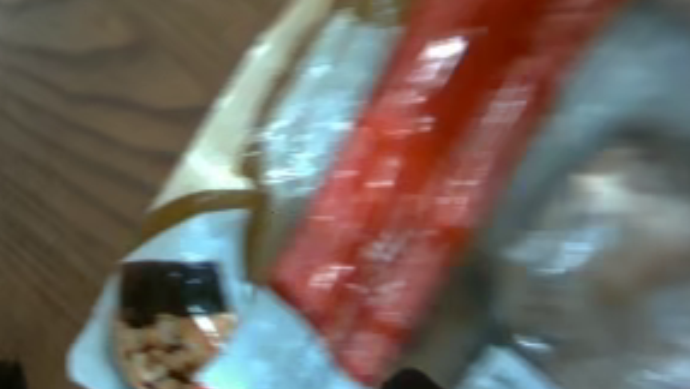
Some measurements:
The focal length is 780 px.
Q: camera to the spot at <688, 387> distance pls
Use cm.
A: 14.4
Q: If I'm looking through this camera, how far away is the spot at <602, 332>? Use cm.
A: 14.5
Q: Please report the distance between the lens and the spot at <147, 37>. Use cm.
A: 20.4
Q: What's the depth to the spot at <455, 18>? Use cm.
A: 13.3
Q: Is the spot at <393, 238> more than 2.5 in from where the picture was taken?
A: Yes.
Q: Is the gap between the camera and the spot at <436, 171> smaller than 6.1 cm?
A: No.
